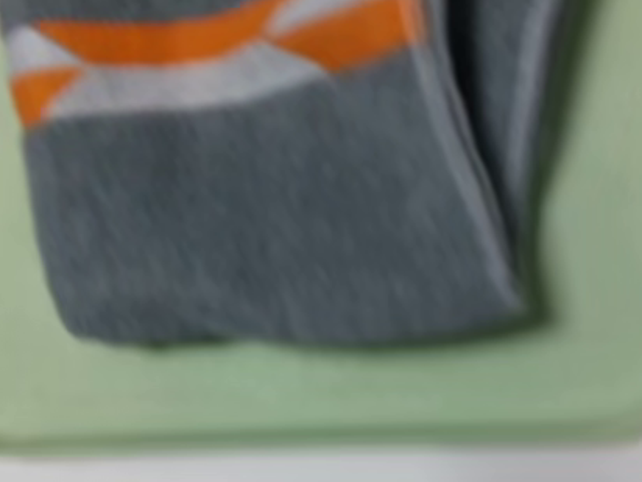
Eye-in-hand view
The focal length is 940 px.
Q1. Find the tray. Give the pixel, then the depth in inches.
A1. (307, 390), 13 inches

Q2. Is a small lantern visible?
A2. No.

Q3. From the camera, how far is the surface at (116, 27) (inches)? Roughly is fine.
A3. 13

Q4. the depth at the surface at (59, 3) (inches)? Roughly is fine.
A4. 13

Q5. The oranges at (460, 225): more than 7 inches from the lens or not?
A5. Not in the image.

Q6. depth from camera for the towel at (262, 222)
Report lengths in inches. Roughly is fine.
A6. 12

